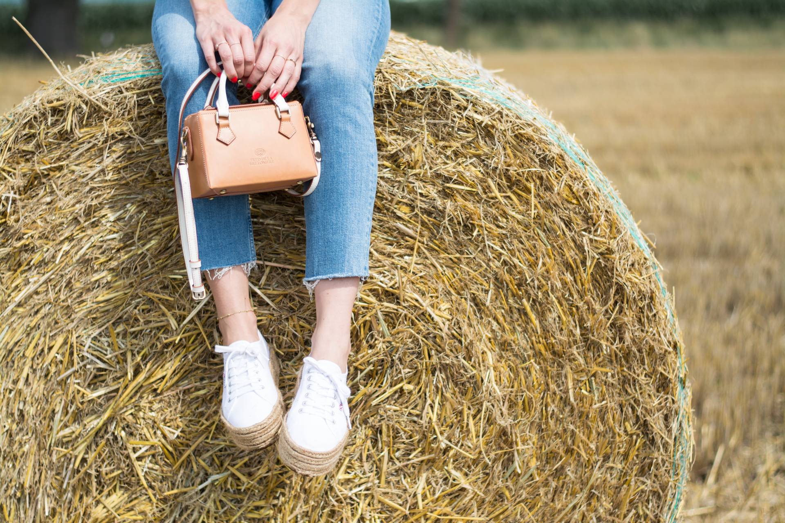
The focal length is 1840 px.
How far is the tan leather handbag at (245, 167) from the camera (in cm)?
281.4
